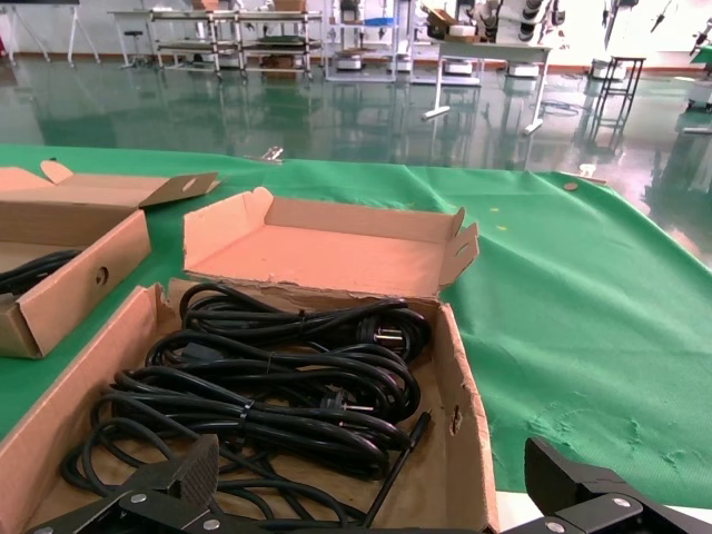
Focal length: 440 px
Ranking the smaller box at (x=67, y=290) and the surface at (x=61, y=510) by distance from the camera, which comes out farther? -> The smaller box at (x=67, y=290).
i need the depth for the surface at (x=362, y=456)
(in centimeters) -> 25.0 cm.
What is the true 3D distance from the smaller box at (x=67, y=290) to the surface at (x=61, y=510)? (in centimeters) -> 18.1 cm.
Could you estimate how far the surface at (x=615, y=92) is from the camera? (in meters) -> 4.037 m.
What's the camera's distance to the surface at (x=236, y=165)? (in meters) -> 0.723 m.
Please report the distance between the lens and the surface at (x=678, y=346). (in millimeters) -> 367 mm.
